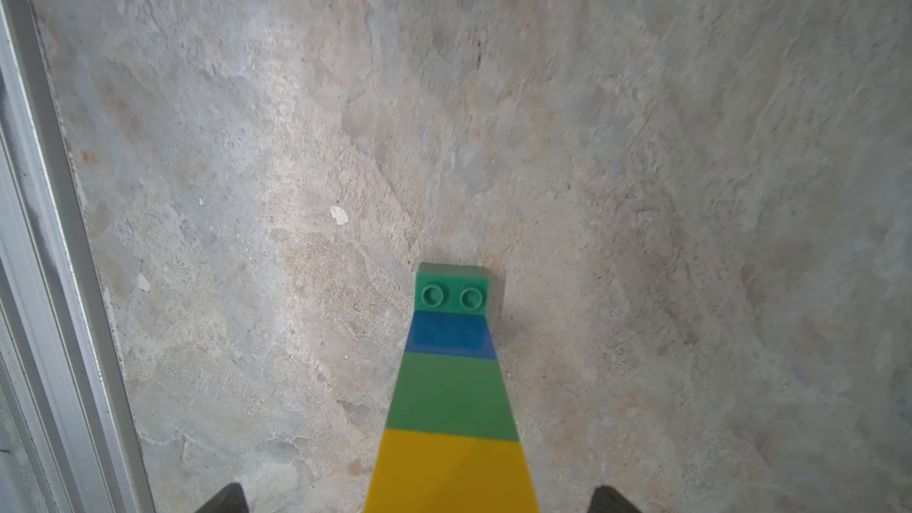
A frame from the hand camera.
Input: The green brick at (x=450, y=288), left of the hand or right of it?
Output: right
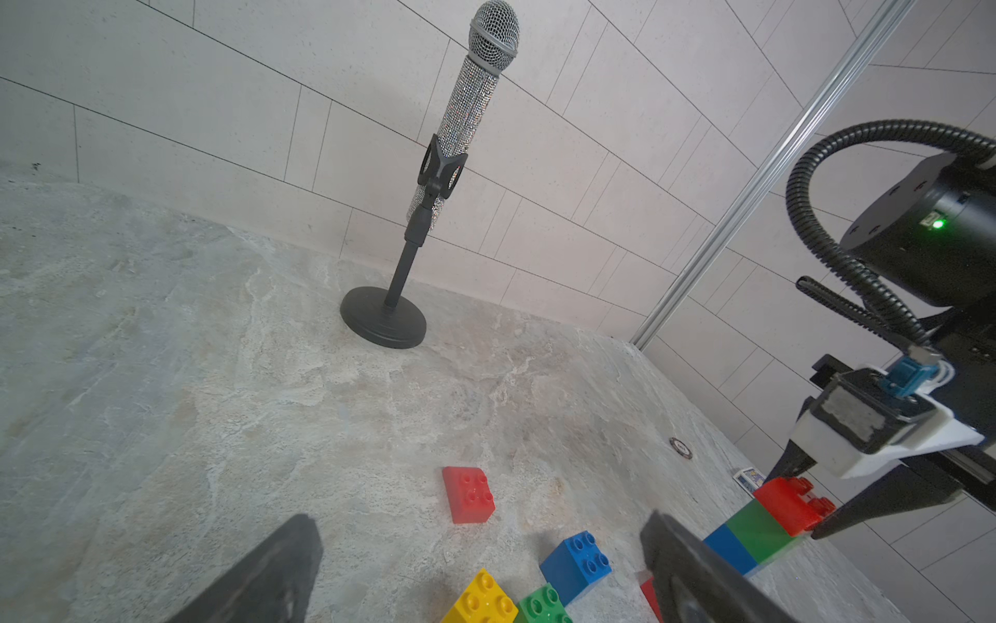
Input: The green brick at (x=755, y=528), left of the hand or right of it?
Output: right
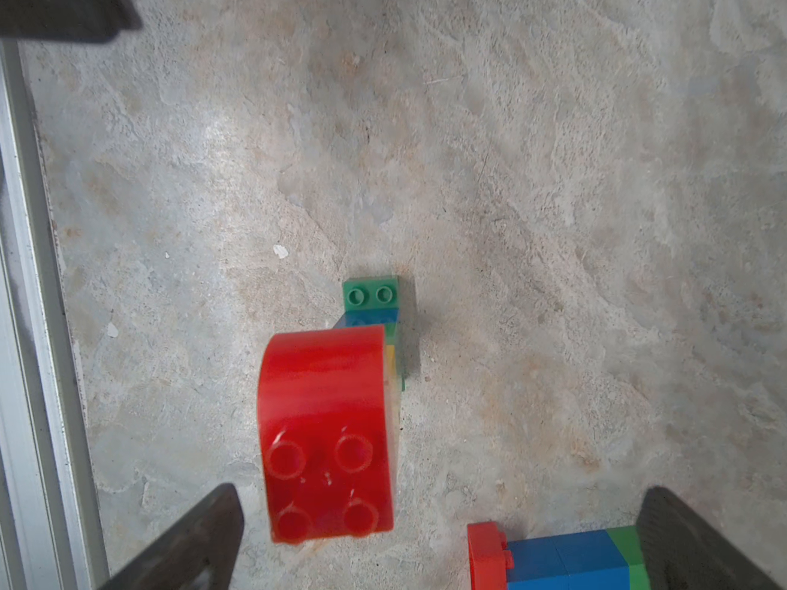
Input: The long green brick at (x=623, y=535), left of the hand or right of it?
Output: right
